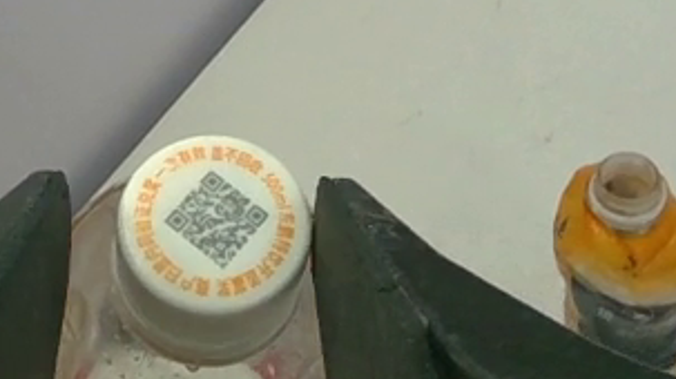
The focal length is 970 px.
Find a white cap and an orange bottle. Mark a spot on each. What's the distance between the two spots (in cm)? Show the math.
White cap: pixel (210, 212), depth ≈ 15.0 cm
Orange bottle: pixel (625, 235), depth ≈ 41.7 cm
Gap across the image ≈ 18.7 cm
Depth gap = 41.7 − 15.0 = 26.7 cm
Straight-line distance = √(gap across the image² + depth gap²) = √(18.7² + 26.7²) = 32.6 cm
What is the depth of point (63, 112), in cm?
75.0
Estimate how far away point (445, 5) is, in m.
0.786
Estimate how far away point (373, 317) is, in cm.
9.9
